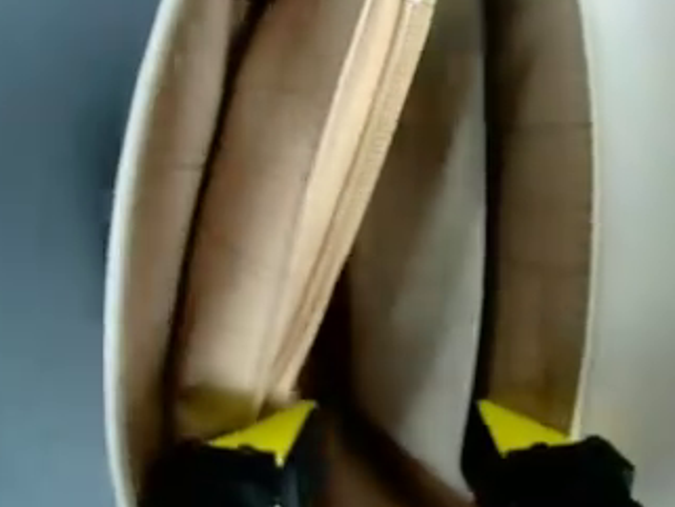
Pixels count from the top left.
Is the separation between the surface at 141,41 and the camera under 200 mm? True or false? true
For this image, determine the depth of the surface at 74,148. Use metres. Its depth is about 0.136 m.
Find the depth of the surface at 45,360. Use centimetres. I'd estimate 14.0 cm.
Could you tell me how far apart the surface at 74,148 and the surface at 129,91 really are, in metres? About 0.028 m, straight-line.
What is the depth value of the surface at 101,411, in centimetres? Looks like 15.4 cm.
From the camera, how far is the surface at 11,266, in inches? It's about 5.1 in away.
